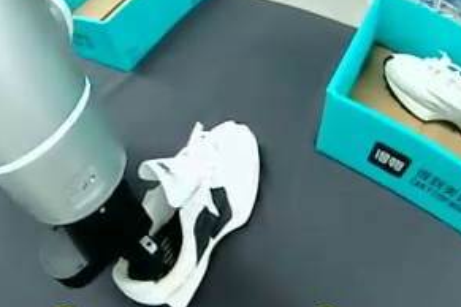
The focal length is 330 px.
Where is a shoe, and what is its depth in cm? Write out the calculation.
Pixel: (211, 189)
Opposite edges: (166, 303), (211, 130)
Apparent size = √((211 − 166)² + (303 − 130)²) = 179 px
Actual size ≈ 24.7 cm
Depth = focal length × actual size ÷ apparent size = 330 × 24.7 ÷ 179 = 45.5 cm
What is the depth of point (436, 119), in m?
0.46
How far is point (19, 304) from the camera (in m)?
0.50
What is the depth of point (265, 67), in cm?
57.9
